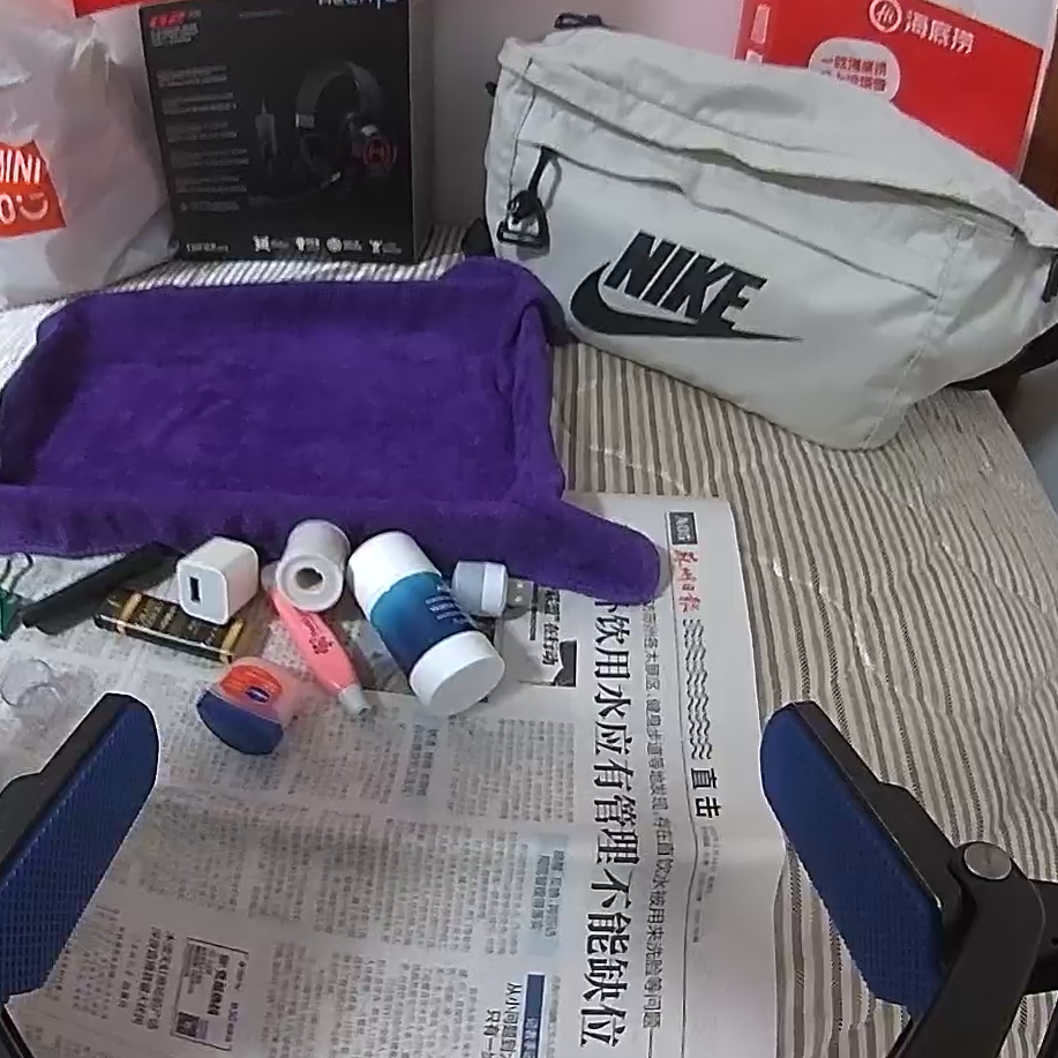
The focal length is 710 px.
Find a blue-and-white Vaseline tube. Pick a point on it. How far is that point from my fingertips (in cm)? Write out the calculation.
Where the fingertips would meet: at (467, 694), depth ≈ 12.9 cm
Blue-and-white Vaseline tube: at (449, 663), depth ≈ 26.0 cm
Ahead = object depth - fingertip depth = 26.0 - 12.9 = 13.1 cm
Right of the fingertips ≈ -0.6 cm
Down from the fingertips ≈ 2.5 cm
Distance = √(ahead² + right² + down²) = √(13.1² + (-0.6)² + 2.5²) = 13.3 cm
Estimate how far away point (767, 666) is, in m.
0.29
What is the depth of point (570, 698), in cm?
28.4
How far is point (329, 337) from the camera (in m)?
0.46
